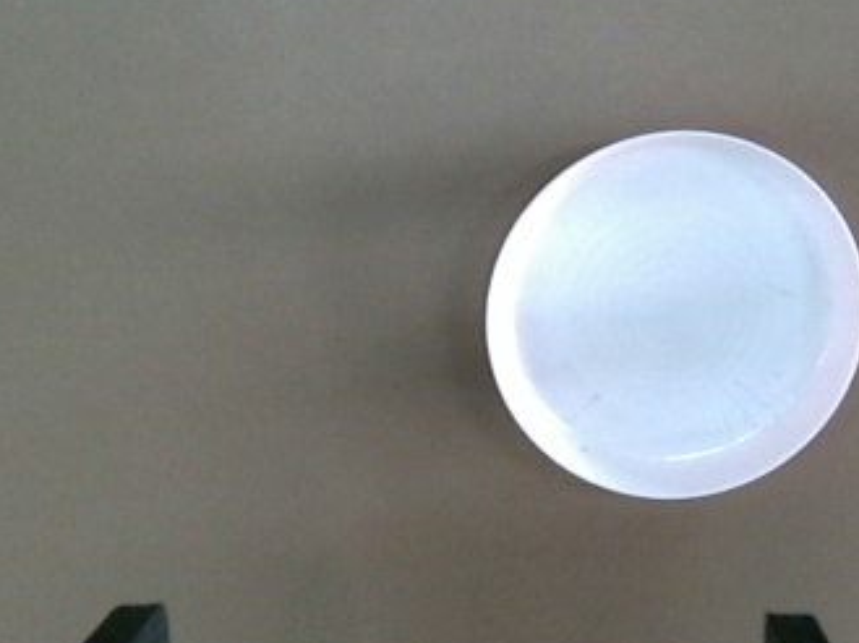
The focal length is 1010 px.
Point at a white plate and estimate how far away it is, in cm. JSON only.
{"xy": [677, 291], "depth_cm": 49.9}
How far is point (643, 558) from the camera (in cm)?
53.6
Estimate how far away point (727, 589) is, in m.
0.54
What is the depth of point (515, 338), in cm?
49.7
